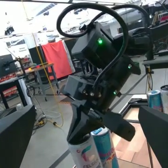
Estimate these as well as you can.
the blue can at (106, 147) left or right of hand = Right.
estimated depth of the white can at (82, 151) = 315 mm.
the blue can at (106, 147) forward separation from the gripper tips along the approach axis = 190 mm.
